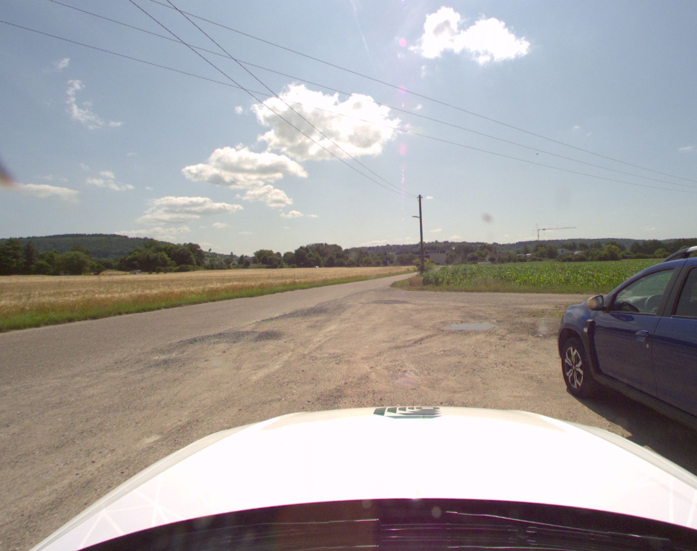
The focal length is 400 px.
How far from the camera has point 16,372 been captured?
6.77 metres

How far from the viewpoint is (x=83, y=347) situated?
27.6 ft

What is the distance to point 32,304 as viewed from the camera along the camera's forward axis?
513 inches

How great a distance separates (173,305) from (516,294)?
13574mm

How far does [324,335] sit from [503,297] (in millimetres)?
9633

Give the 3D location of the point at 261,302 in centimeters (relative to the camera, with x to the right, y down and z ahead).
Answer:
(-335, 104, 1691)

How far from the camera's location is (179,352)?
791 cm

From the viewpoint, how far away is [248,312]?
13.8 meters

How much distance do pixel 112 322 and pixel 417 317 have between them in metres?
8.40

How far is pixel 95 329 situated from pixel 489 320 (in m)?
9.81

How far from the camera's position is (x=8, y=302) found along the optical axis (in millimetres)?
12860

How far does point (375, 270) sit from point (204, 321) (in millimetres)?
48084

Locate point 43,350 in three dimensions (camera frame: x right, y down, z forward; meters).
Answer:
(-5.46, 1.31, 8.28)

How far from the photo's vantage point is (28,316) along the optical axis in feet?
38.2

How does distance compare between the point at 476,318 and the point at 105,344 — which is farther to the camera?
the point at 476,318

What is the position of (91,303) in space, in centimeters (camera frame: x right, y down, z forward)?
(-825, 85, 1456)

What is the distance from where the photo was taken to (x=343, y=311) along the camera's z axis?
12.9 meters

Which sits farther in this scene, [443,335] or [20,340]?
[20,340]

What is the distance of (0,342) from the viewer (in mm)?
9210

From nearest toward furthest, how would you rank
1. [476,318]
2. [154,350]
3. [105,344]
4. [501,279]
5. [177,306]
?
[154,350], [105,344], [476,318], [177,306], [501,279]

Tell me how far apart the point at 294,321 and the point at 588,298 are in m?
8.24

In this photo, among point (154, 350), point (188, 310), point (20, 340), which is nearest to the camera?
point (154, 350)

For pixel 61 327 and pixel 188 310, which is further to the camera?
pixel 188 310
